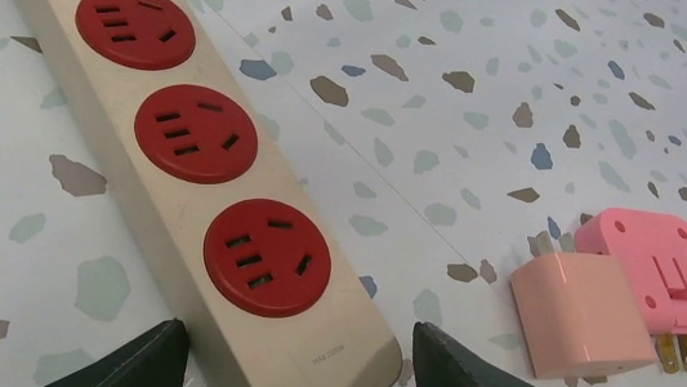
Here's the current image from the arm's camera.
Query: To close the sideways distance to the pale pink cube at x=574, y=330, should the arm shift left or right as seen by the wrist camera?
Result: Right.
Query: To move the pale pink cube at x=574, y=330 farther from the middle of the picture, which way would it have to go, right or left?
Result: Right.
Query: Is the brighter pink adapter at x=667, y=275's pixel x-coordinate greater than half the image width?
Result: Yes.
